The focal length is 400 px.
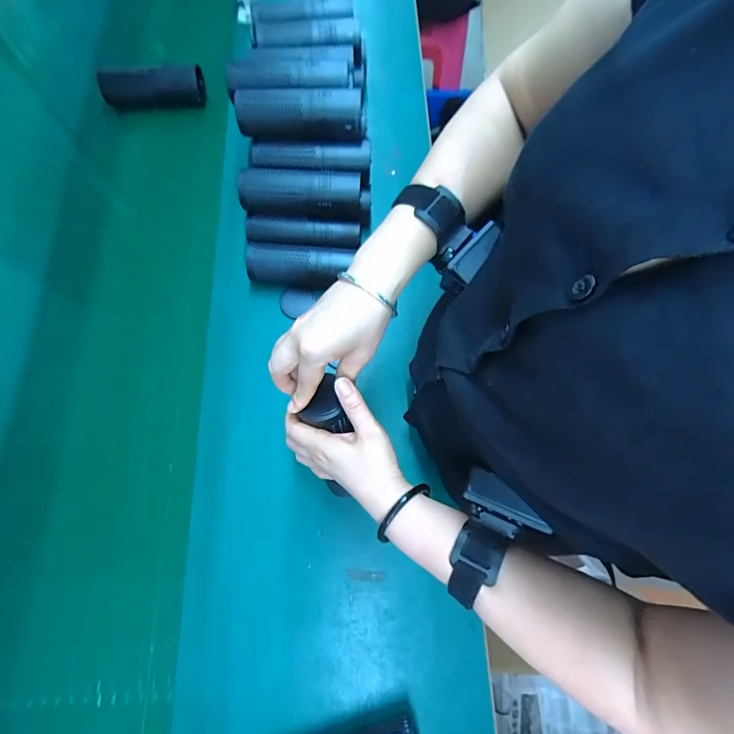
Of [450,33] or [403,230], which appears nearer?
[403,230]

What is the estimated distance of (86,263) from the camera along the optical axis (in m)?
1.436

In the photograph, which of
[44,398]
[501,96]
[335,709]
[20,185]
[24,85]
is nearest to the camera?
[501,96]

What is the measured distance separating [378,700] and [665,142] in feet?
1.806

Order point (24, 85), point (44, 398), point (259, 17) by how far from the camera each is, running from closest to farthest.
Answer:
point (259, 17)
point (24, 85)
point (44, 398)

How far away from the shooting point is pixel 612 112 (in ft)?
0.555

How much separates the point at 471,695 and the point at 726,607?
1.316 ft

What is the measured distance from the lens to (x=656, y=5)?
6.74 inches

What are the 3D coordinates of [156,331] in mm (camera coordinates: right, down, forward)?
(-844, -144, 1607)

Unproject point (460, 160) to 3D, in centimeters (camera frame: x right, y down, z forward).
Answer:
(7.5, -16.7, 32.5)

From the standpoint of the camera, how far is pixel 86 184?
125.6 centimetres

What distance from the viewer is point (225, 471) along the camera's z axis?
523mm

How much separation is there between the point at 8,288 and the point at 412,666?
5.561 ft

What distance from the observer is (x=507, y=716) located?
2.840 ft

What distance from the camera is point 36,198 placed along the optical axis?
4.113 feet

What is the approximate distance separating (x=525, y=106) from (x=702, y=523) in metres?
0.324

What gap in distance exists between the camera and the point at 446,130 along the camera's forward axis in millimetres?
351

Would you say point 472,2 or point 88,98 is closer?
point 88,98

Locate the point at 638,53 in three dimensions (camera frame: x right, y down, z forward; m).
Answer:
(0.112, -0.130, 0.166)

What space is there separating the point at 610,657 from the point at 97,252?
171.7cm

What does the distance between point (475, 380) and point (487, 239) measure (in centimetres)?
14.6

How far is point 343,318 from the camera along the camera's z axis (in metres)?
0.319

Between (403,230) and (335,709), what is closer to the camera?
(403,230)
